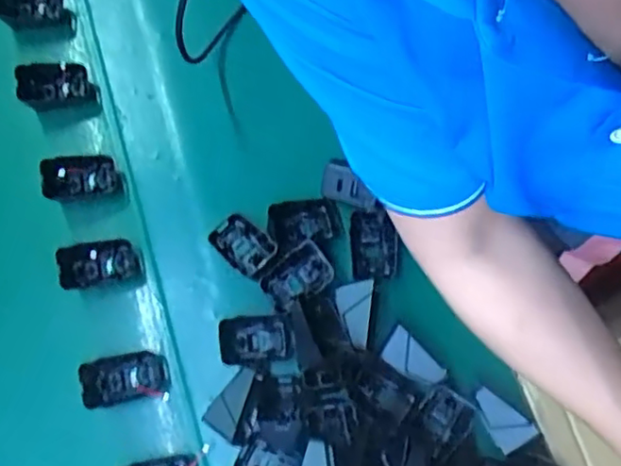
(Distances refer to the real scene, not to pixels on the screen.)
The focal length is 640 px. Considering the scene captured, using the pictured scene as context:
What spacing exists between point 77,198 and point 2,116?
0.264 meters

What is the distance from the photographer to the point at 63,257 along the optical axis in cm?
59.2

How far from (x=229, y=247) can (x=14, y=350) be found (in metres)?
0.353

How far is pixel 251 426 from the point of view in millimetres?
584

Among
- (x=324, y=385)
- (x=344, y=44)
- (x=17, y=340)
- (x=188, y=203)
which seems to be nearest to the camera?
(x=344, y=44)

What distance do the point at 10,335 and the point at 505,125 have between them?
70.5 centimetres

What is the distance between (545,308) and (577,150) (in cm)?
12.9

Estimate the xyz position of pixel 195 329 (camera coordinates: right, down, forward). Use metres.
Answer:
(-0.109, 0.092, 0.611)

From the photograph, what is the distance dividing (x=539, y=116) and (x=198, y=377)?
1.423 feet

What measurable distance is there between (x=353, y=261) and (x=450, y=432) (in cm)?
18.0

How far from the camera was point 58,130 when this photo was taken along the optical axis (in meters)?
0.651

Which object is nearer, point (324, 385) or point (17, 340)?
point (324, 385)

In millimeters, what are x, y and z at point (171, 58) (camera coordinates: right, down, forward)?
(-152, -190, 700)

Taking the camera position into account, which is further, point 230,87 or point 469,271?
point 230,87

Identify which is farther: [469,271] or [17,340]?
[17,340]

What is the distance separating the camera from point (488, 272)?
37.1cm

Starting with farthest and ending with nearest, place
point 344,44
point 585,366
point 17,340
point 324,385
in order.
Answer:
1. point 17,340
2. point 324,385
3. point 585,366
4. point 344,44

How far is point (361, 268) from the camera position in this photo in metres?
0.619

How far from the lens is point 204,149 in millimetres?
667

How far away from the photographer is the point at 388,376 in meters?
0.598

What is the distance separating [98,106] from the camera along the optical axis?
2.218 feet

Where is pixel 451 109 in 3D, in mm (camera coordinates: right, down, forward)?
(59, -52, 269)

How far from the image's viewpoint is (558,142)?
271 mm
